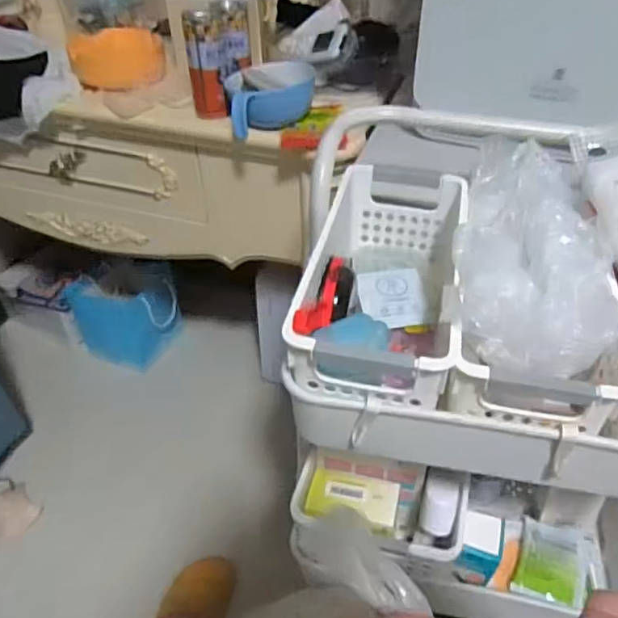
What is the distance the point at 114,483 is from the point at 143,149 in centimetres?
75.9

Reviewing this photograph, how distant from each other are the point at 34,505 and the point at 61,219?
21.86 inches

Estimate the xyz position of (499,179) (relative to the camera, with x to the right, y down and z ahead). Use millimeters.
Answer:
(190, -128, 555)

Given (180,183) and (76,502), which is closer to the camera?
(180,183)

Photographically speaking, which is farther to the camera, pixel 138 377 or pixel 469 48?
pixel 138 377

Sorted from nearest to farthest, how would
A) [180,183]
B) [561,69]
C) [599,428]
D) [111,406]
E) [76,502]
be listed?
[599,428] → [561,69] → [180,183] → [76,502] → [111,406]

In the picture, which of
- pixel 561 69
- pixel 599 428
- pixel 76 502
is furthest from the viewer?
pixel 76 502

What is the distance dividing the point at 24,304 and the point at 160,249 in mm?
630

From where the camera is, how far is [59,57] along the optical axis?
0.949 meters

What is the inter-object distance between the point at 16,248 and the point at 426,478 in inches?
47.83

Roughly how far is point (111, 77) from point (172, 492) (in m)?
0.922

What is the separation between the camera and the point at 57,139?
941mm

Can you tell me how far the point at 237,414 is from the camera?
4.955 feet

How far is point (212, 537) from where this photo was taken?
139.8 centimetres

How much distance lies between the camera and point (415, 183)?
0.601 m

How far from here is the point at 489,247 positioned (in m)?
0.474

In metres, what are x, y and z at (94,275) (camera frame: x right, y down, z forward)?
(-0.499, -0.080, 1.398)

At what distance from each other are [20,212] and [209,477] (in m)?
0.739

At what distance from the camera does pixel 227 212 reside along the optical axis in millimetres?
927

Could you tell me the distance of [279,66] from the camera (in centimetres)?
78.3

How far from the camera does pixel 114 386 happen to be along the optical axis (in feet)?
4.634

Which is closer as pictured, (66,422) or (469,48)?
(469,48)

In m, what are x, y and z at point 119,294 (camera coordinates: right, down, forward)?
(-0.448, -0.035, 1.418)
